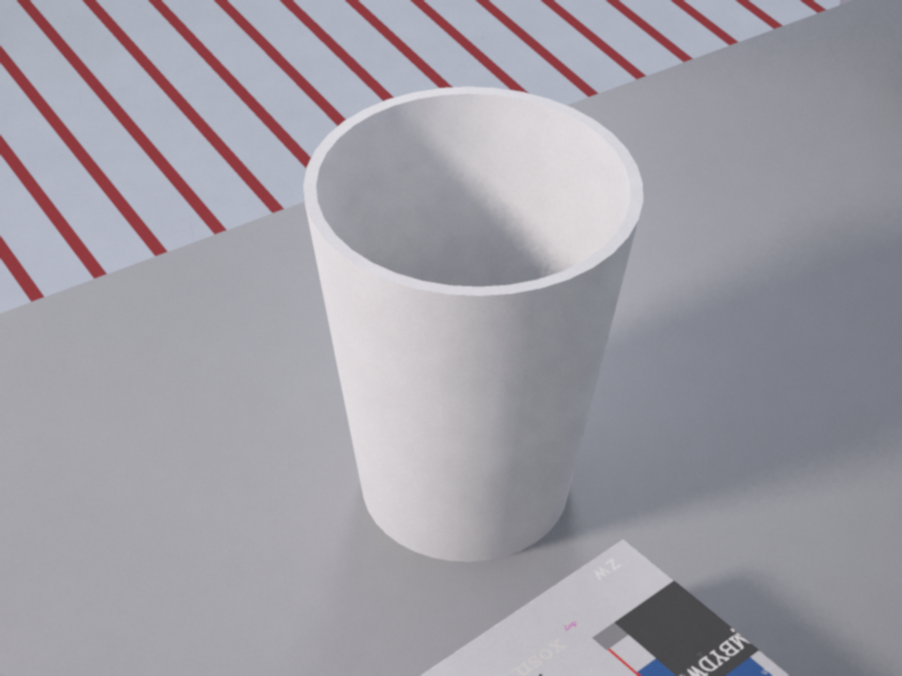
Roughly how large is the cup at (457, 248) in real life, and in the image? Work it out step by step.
Real span ≈ 12.1 cm
Endpoints: (385, 532), (499, 89)
Span in the image = √((499 - 385)² + (532 - 89)²) = 457 px
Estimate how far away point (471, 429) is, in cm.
46.0
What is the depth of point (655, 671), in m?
0.441
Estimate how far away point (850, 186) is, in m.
0.625
